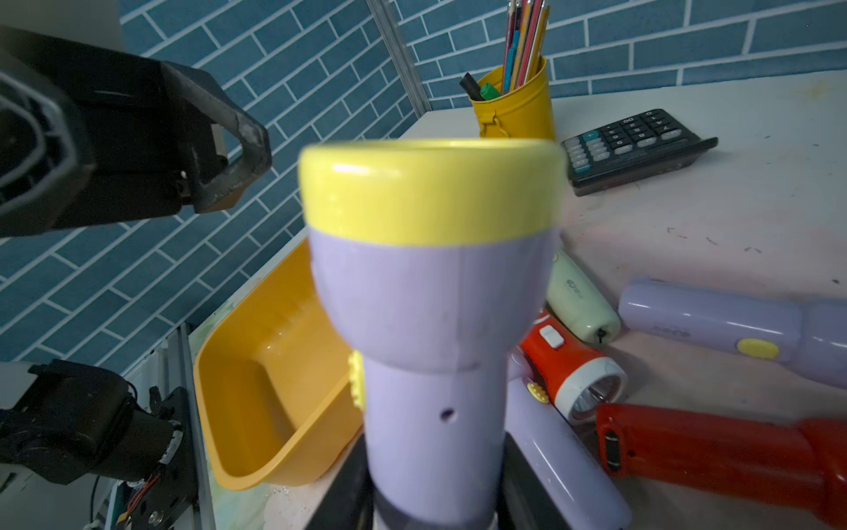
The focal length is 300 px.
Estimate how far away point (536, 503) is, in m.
0.066
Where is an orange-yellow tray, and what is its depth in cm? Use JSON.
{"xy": [280, 418], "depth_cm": 33.4}
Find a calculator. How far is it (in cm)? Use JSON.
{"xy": [642, 146], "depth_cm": 32.4}
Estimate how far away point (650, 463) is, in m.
0.165
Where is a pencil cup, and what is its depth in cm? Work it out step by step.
Location: (516, 115)
Edges: (473, 107), (550, 98)
Apparent span = √((550 - 473)² + (107 - 98)²) = 78 px
True span ≈ 9.1 cm
Distance = focal length × true span / apparent span = 300 × 9.1 / 78 = 35.0 cm
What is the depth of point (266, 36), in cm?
56.4
